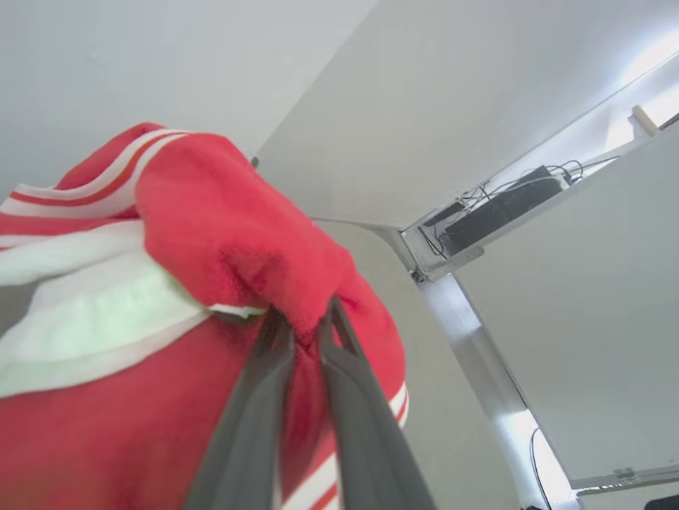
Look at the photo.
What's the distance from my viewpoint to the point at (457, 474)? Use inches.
About 16.8 inches.

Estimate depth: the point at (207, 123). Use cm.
About 39.9 centimeters.

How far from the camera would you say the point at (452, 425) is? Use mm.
About 473 millimeters.

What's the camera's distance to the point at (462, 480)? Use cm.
About 42.9 centimeters.

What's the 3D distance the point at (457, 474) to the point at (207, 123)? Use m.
About 0.518 meters.

